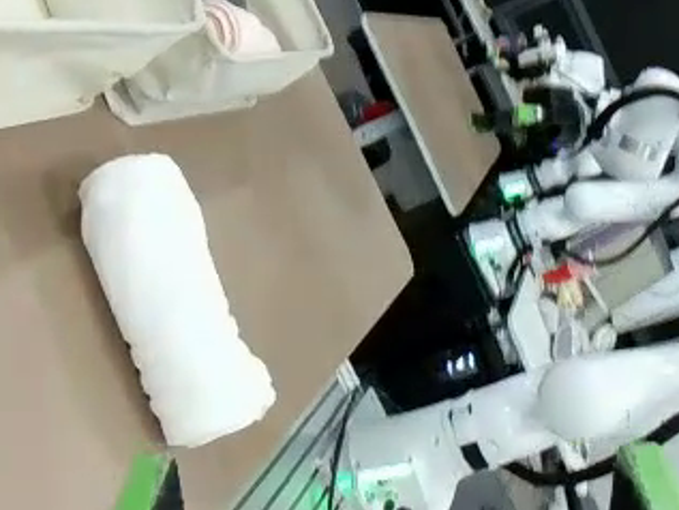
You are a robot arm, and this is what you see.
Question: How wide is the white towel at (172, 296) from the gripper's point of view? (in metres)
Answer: 0.079

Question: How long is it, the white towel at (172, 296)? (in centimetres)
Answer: 20.2

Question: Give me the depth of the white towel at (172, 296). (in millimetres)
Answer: 506

